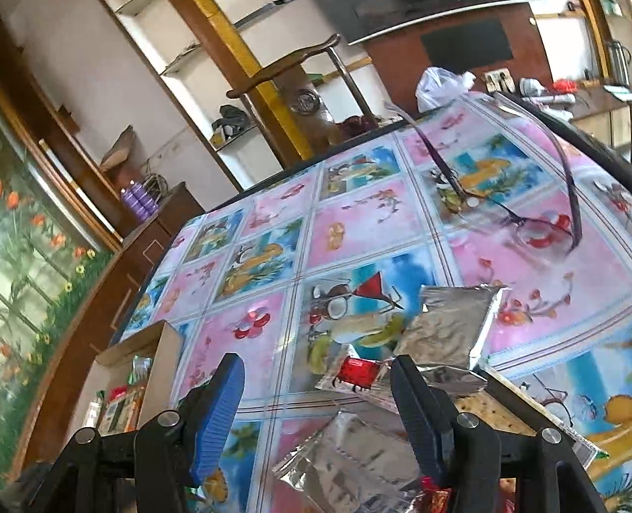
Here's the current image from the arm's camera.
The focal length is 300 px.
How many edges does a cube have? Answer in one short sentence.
A cube has twelve edges.
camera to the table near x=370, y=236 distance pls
about 32.2 cm
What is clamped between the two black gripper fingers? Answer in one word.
Nothing
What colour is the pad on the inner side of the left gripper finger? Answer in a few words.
Bright blue
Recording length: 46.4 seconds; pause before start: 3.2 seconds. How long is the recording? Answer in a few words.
46.4 seconds
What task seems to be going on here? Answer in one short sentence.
The gripper seems to be tidying up snack packets and wrappers on a table.
